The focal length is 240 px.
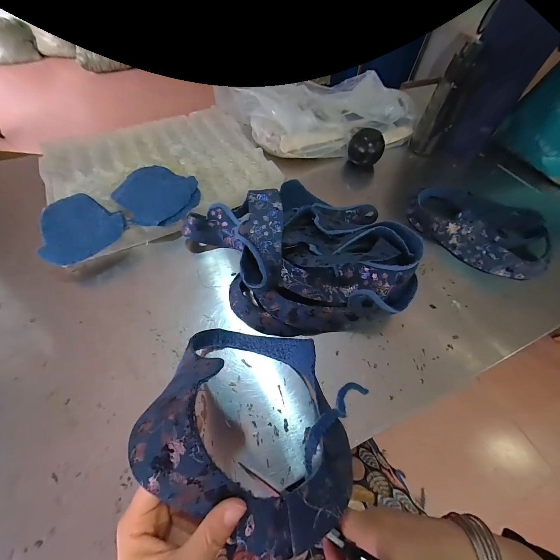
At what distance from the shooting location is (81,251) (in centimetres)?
38.4

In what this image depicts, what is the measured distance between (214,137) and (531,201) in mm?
791

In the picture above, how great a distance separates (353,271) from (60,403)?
0.426m

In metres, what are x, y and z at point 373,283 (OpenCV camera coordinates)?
(0.132, 0.005, 0.341)

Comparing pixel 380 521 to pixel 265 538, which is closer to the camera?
pixel 265 538

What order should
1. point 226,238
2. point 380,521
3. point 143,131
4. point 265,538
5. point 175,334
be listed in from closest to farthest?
point 265,538, point 380,521, point 175,334, point 226,238, point 143,131

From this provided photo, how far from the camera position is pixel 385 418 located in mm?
311

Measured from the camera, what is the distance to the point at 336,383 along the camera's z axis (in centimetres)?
34.7

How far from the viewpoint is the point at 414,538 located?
193 mm

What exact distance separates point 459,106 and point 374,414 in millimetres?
661

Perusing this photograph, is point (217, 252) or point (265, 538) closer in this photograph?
point (265, 538)

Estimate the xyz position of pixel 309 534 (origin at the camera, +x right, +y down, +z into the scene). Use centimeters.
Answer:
(2.0, 17.0, 16.2)

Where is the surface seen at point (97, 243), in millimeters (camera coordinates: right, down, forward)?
(-300, -59, 397)

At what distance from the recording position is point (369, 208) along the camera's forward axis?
1.535ft

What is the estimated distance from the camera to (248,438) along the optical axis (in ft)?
0.969

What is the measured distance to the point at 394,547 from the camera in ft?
0.611

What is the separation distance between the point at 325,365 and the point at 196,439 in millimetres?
236

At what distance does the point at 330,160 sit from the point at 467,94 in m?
0.308

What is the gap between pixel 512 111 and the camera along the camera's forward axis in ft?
1.983

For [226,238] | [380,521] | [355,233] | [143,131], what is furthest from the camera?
[143,131]

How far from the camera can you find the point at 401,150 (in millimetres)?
669

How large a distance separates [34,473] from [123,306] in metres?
0.212

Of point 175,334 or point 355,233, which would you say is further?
point 355,233
